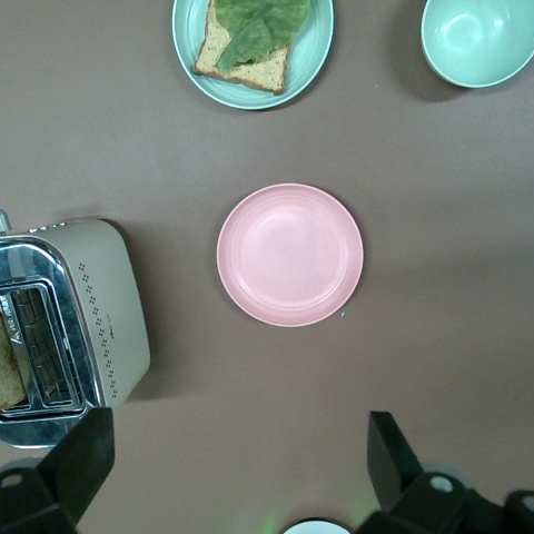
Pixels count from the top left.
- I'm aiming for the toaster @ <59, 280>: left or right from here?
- left
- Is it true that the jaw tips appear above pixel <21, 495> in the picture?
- yes
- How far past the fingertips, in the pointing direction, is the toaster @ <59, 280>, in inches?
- 11.6 in
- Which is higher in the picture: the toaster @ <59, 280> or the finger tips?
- the toaster @ <59, 280>
